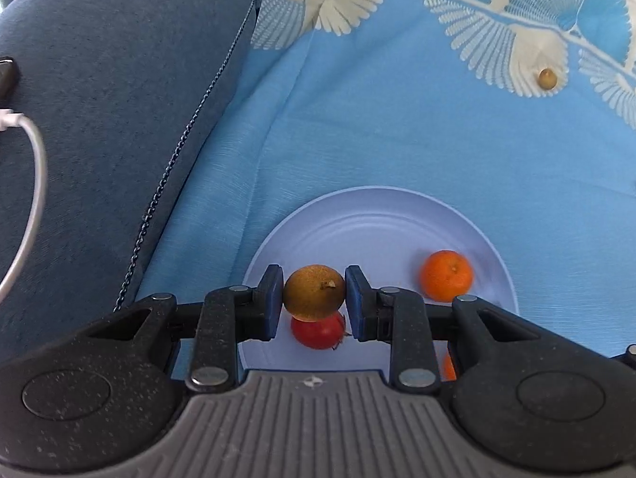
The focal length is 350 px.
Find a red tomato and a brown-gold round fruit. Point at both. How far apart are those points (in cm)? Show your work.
Red tomato: at (321, 334), depth: about 20.0 cm
Brown-gold round fruit: at (313, 291), depth: about 12.8 cm
Offset in the image plane: about 4.9 cm
Depth offset = 20.0 - 12.8 = 7.2 cm
Total distance = sqrt(offset in the image plane^2 + depth offset^2) = sqrt(4.9^2 + 7.2^2) = 8.7 cm
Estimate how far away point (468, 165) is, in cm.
30.1
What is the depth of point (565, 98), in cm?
36.3
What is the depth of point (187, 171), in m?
0.26
